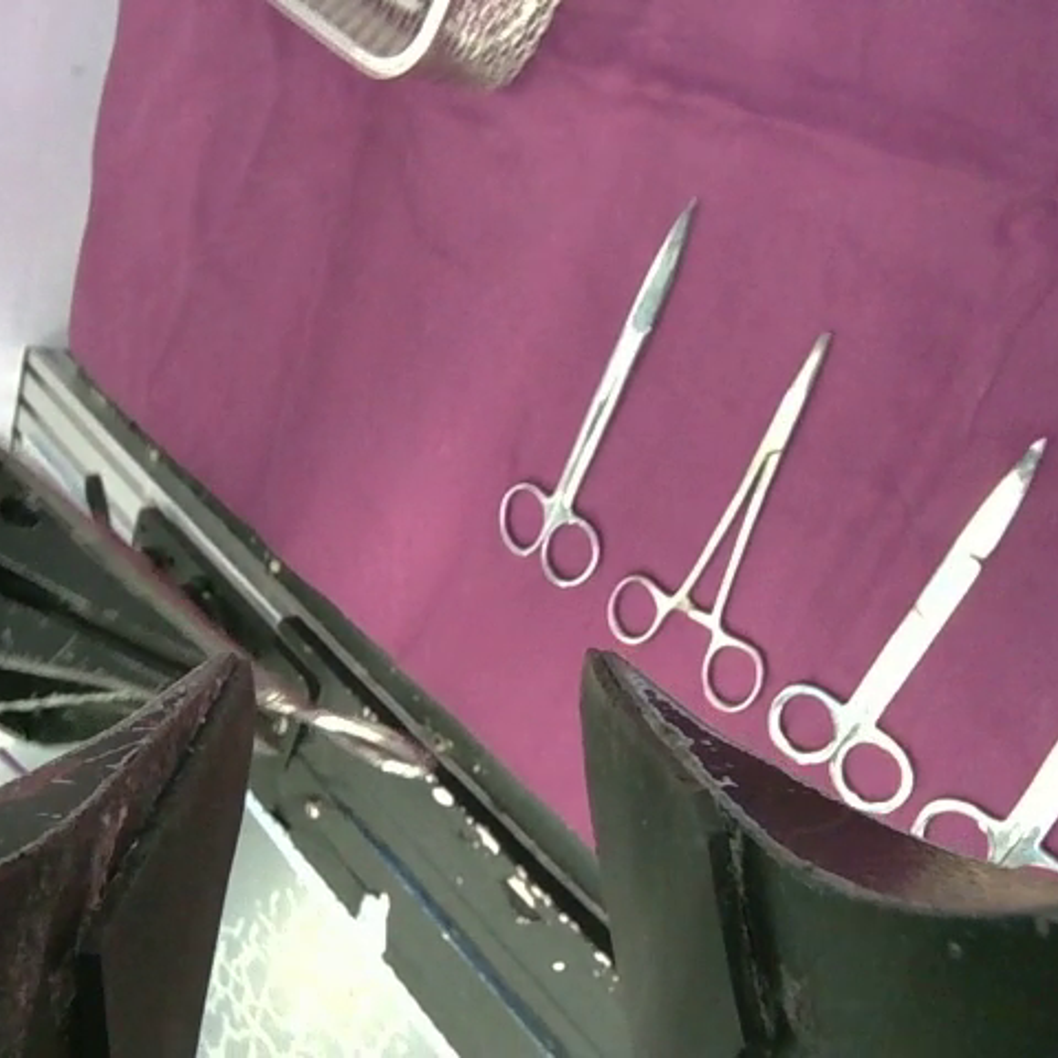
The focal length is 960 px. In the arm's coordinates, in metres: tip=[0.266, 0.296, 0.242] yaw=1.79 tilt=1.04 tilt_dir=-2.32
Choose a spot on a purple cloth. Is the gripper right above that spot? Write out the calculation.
Purple cloth: at (1041, 192)
Spot straight below the gripper: (894, 562)
Error right in the image ≈ 0.038 m
Error up in the image ≈ 0.110 m
Image right, in the arm's axes = (cos(yaw), sin(yaw)) = (cos(1.79), sin(1.79)) = (-0.217, 0.976)
Image up, in the arm's axes = (-sin(yaw), cos(yaw)) = (-0.976, -0.217)
Move = error right × image right + error up × image up = 0.038 × (-0.217, 0.976) + 0.110 × (-0.976, -0.217) = (-0.116, 0.013) m
Target = tip + move = (0.266, 0.296) + (-0.116, 0.013) = (0.150, 0.309) m
Length of the move = √((-0.116)² + 0.013²) = 0.117 m
Lined up (within 0.02 m)? 0.117 ≥ 0.02, so no
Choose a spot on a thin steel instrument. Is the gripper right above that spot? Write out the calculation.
Thin steel instrument: at (851, 715)
Spot straight below the gripper: (894, 562)
Error right in the image ≈ -0.012 m
Error up in the image ≈ -0.054 m
Image right, in the arm's axes = (cos(yaw), sin(yaw)) = (cos(1.79), sin(1.79)) = (-0.217, 0.976)
Image up, in the arm's axes = (-sin(yaw), cos(yaw)) = (-0.976, -0.217)
Move = error right × image right + error up × image up = -0.012 × (-0.217, 0.976) + (-0.054) × (-0.976, -0.217) = (0.055, 0.000) m
Target = tip + move = (0.266, 0.296) + (0.055, 0.000) = (0.321, 0.296) m
Length of the move = √(0.055² + 0.000²) = 0.055 m
Lined up (within 0.02 m)? 0.055 ≥ 0.02, so no
